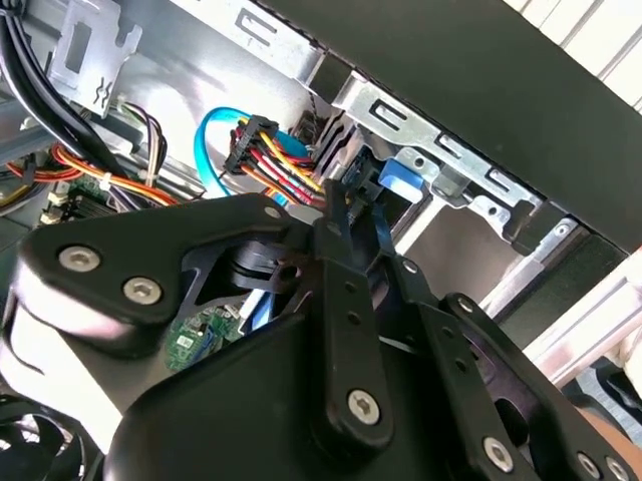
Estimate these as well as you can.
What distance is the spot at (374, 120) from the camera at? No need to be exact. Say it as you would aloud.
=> Five inches
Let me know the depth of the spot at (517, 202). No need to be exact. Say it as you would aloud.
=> Six inches
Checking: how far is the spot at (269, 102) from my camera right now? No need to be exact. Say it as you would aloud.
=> Eleven inches
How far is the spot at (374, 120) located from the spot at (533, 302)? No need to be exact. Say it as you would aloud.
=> Four inches
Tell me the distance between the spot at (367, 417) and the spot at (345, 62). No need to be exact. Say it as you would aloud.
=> Four inches
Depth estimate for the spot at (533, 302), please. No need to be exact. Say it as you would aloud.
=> Six inches
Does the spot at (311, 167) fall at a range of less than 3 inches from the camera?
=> No
